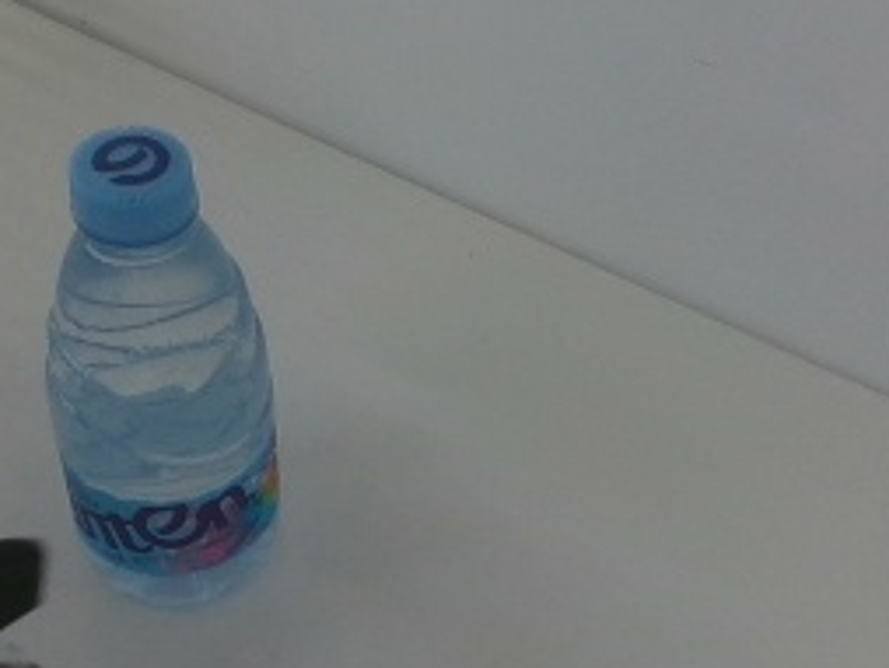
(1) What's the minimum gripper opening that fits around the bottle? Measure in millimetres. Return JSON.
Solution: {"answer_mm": 61}
